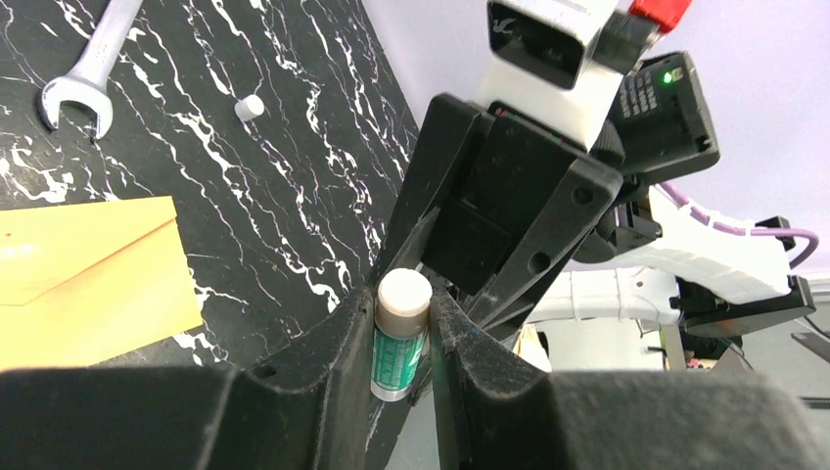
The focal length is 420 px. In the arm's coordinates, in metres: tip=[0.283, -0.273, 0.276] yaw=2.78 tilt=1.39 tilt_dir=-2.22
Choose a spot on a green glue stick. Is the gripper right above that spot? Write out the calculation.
Green glue stick: pixel (401, 339)
Where the gripper would land: (80, 336)
Error right in the image ~ -0.006 m, ignoring height (the point only appears right of the landing spot because of the viewpoint)
Error up in the image ~ -0.018 m
Image right, in the arm's axes = (cos(yaw), sin(yaw)) = (cos(2.78), sin(2.78)) = (-0.935, 0.354)
Image up, in the arm's axes = (-sin(yaw), cos(yaw)) = (-0.354, -0.935)
Move = error right * image right + error up * image up = -0.006 * (-0.935, 0.354) + (-0.018) * (-0.354, -0.935) = (0.012, 0.015) m
Target = tip + move = (0.283, -0.273) + (0.012, 0.015) = (0.295, -0.258) m
Length of the move = sqrt(0.012**2 + 0.015**2) = 0.019 m
Lined up (within 0.02 m)? 0.019 < 0.02, so yes
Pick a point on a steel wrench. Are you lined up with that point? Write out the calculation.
Steel wrench: pixel (83, 73)
Where the gripper would land: (80, 336)
Error right in the image ~ -0.043 m
Error up in the image ~ 0.182 m
Image right, in the arm's axes = (cos(yaw), sin(yaw)) = (cos(2.78), sin(2.78)) = (-0.935, 0.354)
Image up, in the arm's axes = (-sin(yaw), cos(yaw)) = (-0.354, -0.935)
Move = error right * image right + error up * image up = -0.043 * (-0.935, 0.354) + 0.182 * (-0.354, -0.935) = (-0.024, -0.185) m
Target = tip + move = (0.283, -0.273) + (-0.024, -0.185) = (0.259, -0.458) m
Length of the move = sqrt((-0.024)**2 + (-0.185)**2) = 0.187 m
Lined up (within 0.02 m)? 0.187 >= 0.02, so no
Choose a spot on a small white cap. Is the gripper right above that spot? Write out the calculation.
Small white cap: pixel (250, 106)
Where the gripper would land: (80, 336)
Error right in the image ~ 0.085 m
Error up in the image ~ 0.230 m
Image right, in the arm's axes = (cos(yaw), sin(yaw)) = (cos(2.78), sin(2.78)) = (-0.935, 0.354)
Image up, in the arm's axes = (-sin(yaw), cos(yaw)) = (-0.354, -0.935)
Move = error right * image right + error up * image up = 0.085 * (-0.935, 0.354) + 0.230 * (-0.354, -0.935) = (-0.161, -0.185) m
Target = tip + move = (0.283, -0.273) + (-0.161, -0.185) = (0.122, -0.458) m
Length of the move = sqrt((-0.161)**2 + (-0.185)**2) = 0.245 m
Lined up (within 0.02 m)? 0.245 >= 0.02, so no
